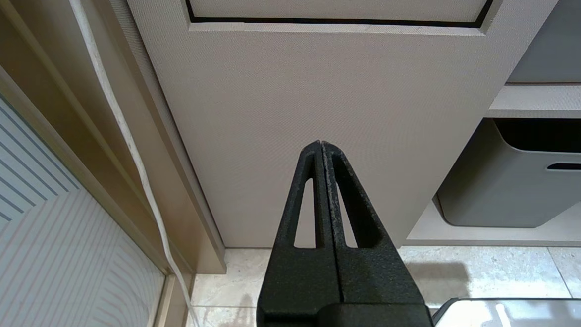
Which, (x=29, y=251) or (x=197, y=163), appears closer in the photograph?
(x=29, y=251)

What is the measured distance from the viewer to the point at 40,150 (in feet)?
0.985

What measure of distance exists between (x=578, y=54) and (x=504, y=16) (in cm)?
17.7

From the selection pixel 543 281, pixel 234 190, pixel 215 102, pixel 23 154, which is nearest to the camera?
pixel 23 154

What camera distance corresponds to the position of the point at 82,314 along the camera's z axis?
36.5 cm

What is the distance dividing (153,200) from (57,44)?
0.187m

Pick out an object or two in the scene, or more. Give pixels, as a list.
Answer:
- white cable (124, 130)

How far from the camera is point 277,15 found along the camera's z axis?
31.2 cm

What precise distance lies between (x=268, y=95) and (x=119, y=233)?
28.2 centimetres

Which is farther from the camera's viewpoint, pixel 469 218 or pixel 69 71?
pixel 469 218

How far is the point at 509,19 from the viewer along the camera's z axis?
0.975 ft

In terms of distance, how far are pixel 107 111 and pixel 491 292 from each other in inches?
31.13

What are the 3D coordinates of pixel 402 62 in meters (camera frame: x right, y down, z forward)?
(0.117, -0.106, 0.336)

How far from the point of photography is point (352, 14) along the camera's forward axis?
0.311 meters

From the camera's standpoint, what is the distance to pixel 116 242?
1.419ft

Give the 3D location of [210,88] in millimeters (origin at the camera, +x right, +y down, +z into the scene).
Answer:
(-93, -85, 367)

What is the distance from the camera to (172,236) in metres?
0.563

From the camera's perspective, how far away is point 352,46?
0.323 metres
